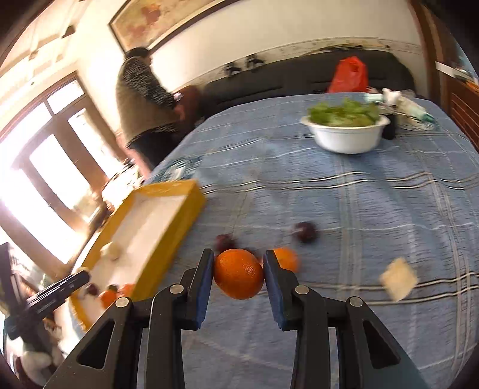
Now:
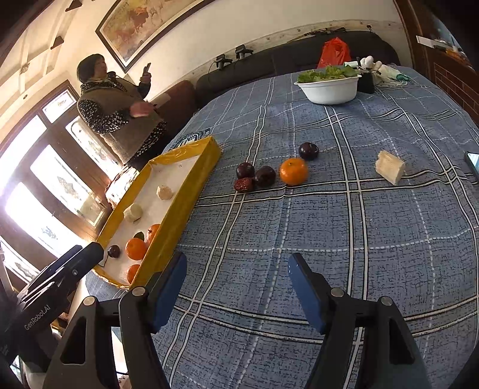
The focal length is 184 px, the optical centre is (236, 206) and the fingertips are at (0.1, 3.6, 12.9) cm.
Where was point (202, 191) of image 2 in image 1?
[178, 250]
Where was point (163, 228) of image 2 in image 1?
[136, 290]
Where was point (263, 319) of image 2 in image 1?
out of view
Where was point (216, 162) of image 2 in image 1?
[198, 213]
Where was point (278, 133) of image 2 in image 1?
[273, 189]
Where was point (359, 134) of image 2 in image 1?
[373, 211]
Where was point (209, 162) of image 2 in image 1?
[187, 218]
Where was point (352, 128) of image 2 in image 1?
[366, 198]
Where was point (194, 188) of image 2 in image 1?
[168, 250]
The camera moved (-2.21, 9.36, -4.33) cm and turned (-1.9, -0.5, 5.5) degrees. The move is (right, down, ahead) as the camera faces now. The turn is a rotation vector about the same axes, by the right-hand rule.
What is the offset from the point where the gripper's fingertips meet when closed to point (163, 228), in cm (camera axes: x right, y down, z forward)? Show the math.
Match in image 1: (136, 290)
Lens distortion: too large to triangulate
Depth by eye ≈ 23.3 cm
Right of the camera ≈ -9.8 cm
Down from the camera ≈ 2.9 cm
From the fingertips = (right, down, depth) - fingertips = (-9.8, 2.9, 23.3) - (0.1, 3.6, 12.9) = (-9.9, -0.7, 10.4) cm
Would closing now pinch that exact spot? no
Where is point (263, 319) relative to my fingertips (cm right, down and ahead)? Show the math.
Match in image 1: out of view, so can't triangulate
Depth by eye ≈ 14.0 cm
Right of the camera ≈ 2.3 cm
Down from the camera ≈ 10.1 cm
From the fingertips = (right, down, depth) - fingertips = (2.3, 10.1, 14.0) - (0.1, 3.6, 12.9) = (2.2, 6.5, 1.1) cm
Would closing now pinch that exact spot? no
